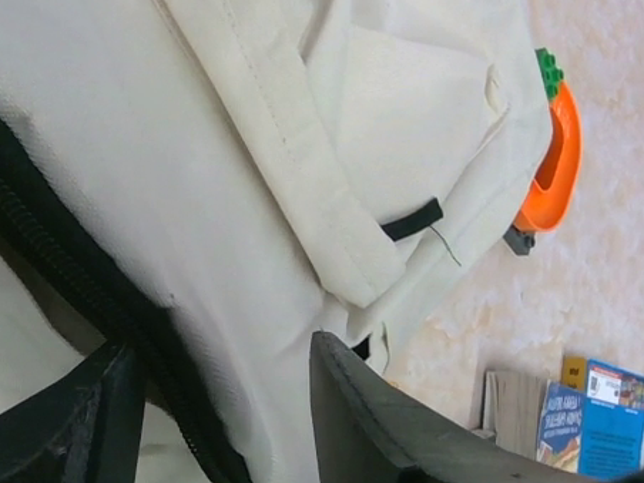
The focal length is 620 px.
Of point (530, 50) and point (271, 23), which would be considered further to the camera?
point (530, 50)

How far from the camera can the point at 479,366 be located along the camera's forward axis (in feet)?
1.590

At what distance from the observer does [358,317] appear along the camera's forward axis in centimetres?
31.4

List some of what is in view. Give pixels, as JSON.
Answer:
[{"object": "student bag", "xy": [178, 97]}]

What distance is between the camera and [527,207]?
1.600 ft

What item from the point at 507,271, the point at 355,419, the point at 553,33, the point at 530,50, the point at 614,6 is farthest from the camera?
the point at 614,6

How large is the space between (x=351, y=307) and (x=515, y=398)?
0.218m

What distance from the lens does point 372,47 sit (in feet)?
1.066

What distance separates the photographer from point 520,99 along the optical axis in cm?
41.3

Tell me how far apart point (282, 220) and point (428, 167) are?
0.349ft

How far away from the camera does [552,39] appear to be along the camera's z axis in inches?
22.88

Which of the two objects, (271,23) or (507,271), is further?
(507,271)

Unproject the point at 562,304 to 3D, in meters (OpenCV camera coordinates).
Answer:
(0.210, 0.057, 0.586)

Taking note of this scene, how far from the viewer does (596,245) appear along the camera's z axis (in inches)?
25.26

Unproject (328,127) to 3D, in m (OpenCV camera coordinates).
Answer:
(0.002, -0.054, 0.299)

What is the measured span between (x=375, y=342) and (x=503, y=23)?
0.212m

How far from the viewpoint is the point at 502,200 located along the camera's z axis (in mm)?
418

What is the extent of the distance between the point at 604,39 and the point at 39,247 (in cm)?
65.2
